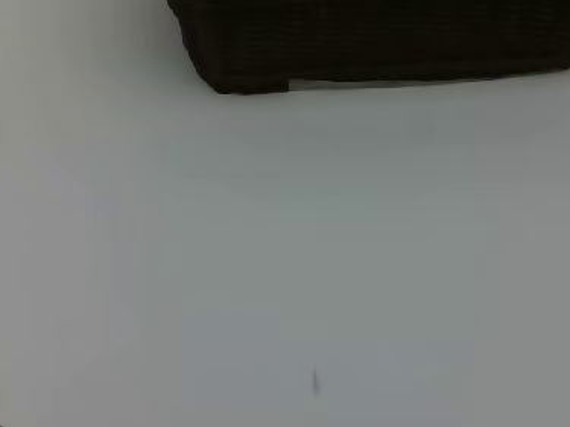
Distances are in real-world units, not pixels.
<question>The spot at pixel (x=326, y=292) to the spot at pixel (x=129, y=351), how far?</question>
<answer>9.9 cm.</answer>
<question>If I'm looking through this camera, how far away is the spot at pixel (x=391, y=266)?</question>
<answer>46.4 cm.</answer>
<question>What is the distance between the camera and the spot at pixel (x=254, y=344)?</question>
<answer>43.1 cm.</answer>
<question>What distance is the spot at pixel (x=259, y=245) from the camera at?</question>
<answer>46.9 cm.</answer>
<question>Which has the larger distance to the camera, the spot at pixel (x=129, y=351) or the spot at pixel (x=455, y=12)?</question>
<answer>The spot at pixel (x=455, y=12).</answer>
